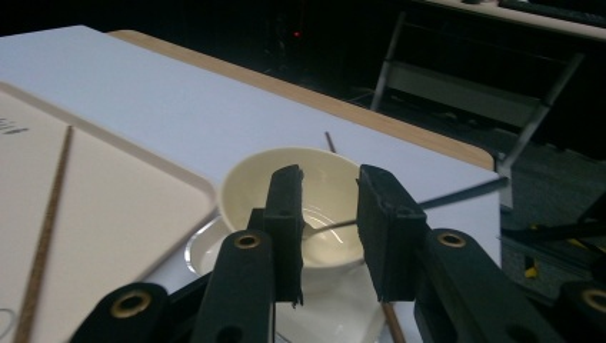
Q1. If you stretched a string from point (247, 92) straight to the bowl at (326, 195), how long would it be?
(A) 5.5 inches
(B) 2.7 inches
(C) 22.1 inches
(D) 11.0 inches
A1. (D) 11.0 inches

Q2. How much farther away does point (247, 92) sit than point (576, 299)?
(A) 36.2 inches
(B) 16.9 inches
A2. (B) 16.9 inches

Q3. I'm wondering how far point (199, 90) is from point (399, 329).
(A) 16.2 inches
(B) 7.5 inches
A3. (A) 16.2 inches

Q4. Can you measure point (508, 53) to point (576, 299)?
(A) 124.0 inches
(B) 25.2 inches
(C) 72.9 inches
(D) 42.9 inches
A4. (C) 72.9 inches

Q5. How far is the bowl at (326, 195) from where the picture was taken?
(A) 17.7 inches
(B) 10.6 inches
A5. (B) 10.6 inches

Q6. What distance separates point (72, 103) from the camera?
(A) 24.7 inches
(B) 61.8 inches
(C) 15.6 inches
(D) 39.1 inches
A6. (C) 15.6 inches

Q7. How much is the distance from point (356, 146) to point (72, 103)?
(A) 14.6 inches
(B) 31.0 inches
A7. (A) 14.6 inches

